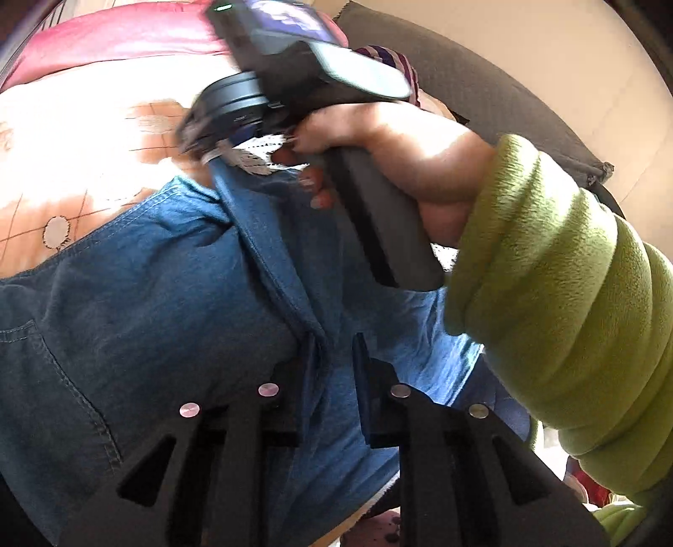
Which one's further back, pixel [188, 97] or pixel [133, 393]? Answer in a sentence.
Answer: It's pixel [188, 97].
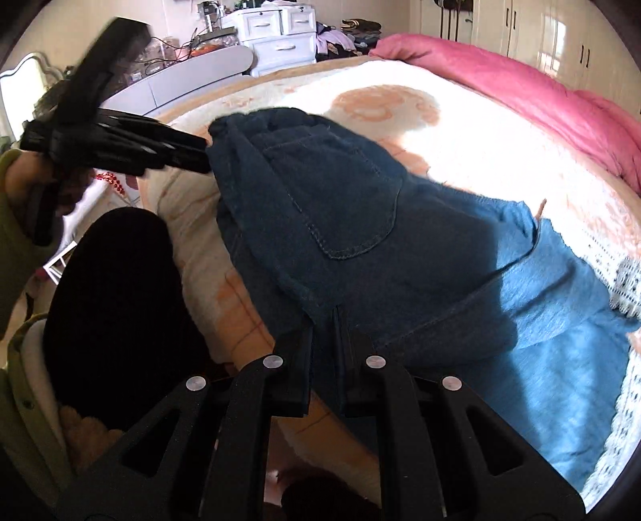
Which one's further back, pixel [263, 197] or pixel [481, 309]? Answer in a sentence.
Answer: It's pixel [263, 197].
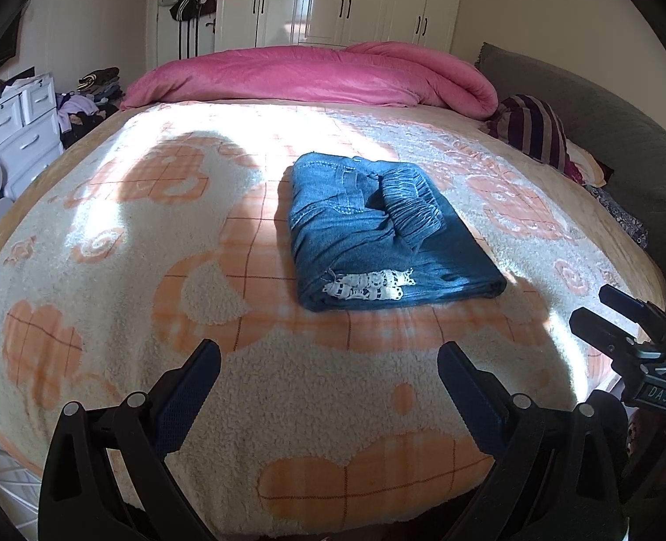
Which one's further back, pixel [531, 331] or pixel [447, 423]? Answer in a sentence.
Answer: It's pixel [531, 331].
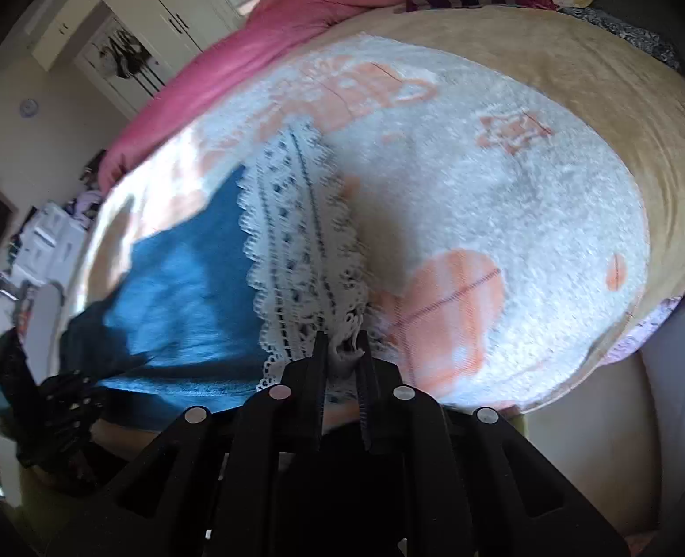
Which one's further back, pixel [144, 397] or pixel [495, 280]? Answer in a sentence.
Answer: It's pixel [144, 397].
